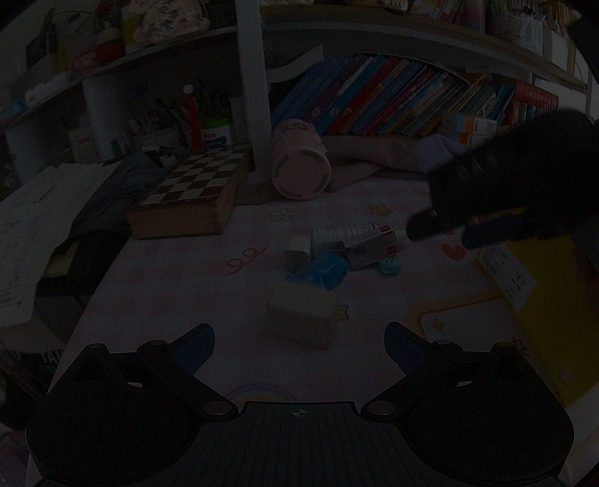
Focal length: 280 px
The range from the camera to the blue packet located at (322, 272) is 259 millimeters.
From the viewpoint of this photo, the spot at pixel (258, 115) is 460 millimeters away.
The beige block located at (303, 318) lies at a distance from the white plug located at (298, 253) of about 91 millimeters.
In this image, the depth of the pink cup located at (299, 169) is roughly 377 millimeters.
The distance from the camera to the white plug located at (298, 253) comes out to 280 millimeters.
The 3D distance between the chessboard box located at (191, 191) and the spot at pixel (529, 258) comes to 414 millimeters.
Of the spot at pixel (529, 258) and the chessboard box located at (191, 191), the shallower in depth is the spot at pixel (529, 258).
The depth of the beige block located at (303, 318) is 204 millimeters.
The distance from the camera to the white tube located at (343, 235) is 290 millimeters.
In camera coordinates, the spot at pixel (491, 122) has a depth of 486 millimeters.
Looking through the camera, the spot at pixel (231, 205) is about 397 millimeters away.
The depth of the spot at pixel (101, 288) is 285 millimeters.
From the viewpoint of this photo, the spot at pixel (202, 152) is 525 millimeters away.
